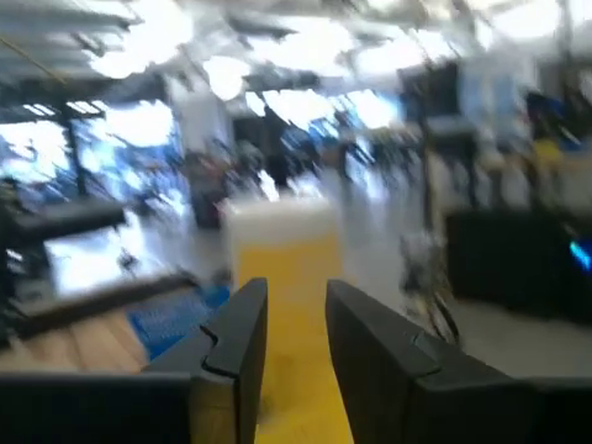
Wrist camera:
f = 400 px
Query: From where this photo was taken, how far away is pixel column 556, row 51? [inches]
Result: 130.9
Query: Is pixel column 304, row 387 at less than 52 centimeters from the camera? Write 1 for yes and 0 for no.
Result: 1
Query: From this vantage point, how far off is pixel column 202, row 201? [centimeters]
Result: 458.8
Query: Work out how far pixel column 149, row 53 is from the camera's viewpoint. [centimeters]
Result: 413.5
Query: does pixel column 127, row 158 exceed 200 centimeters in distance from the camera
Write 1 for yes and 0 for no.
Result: 1
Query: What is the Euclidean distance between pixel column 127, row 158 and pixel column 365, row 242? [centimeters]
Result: 269.3
